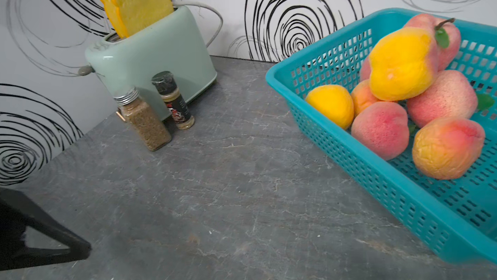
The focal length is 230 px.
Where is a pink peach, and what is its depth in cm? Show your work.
Position in the image: (381, 131)
Endpoints: (363, 110), (407, 144)
Size in the image = √((407 - 363)² + (144 - 110)²) = 56 px
Physical size ≈ 6.7 cm
Distance from the camera = focal length × physical size / size in the image = 230 × 6.7 / 56 = 27.5 cm
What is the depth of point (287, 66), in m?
0.362
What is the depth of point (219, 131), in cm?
47.4
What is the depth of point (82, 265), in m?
0.347
